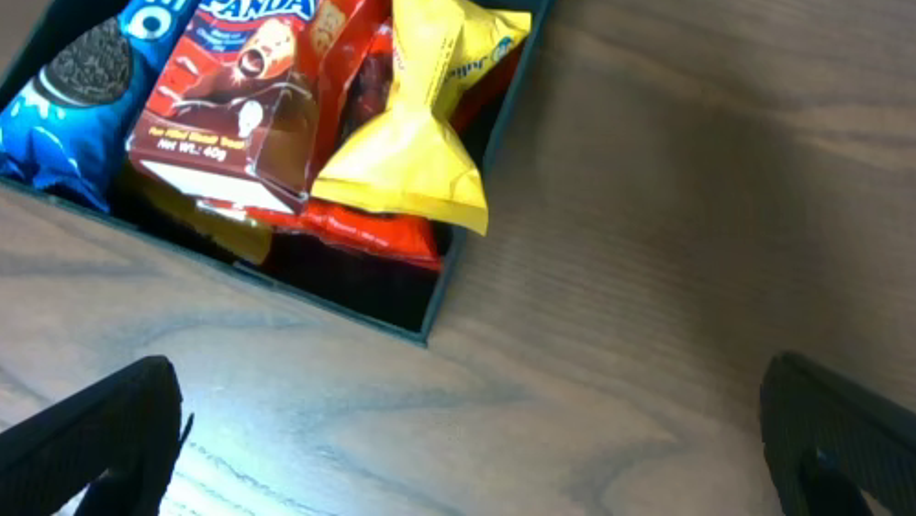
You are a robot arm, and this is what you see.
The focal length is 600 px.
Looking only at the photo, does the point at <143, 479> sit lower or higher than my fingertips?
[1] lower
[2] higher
1
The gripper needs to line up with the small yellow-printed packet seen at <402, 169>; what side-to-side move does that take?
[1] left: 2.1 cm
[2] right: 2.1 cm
1
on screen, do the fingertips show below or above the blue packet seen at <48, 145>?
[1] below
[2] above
1
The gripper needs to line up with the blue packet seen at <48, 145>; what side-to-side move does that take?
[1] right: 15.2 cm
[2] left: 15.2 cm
2
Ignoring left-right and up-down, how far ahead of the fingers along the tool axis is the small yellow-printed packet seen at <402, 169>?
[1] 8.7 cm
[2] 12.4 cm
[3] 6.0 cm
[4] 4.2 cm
2
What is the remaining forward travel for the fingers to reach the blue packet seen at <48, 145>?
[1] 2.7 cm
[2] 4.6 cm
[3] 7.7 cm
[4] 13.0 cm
4
